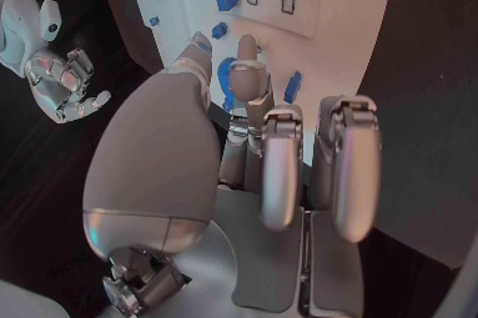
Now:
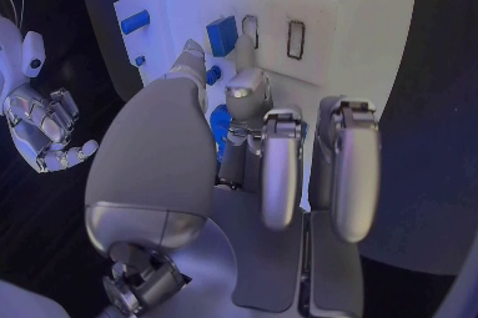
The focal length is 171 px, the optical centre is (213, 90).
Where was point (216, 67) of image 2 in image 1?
[222, 24]
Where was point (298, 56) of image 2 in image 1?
[291, 12]
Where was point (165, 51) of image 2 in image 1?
[177, 10]
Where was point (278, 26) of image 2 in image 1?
out of view
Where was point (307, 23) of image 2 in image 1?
out of view
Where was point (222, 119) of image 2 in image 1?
[227, 69]
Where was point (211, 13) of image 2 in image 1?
out of view
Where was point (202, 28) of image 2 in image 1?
out of view
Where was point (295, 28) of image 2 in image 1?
out of view
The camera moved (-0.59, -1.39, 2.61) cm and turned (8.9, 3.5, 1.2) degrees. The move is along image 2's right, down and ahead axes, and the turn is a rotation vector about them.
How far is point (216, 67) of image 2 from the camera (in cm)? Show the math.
In image 1: (222, 24)
Lens distortion: too large to triangulate
Depth by eye ≈ 18.5 cm
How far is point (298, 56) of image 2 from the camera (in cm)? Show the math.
In image 1: (291, 12)
Lens distortion: too large to triangulate
Depth by eye ≈ 11.7 cm
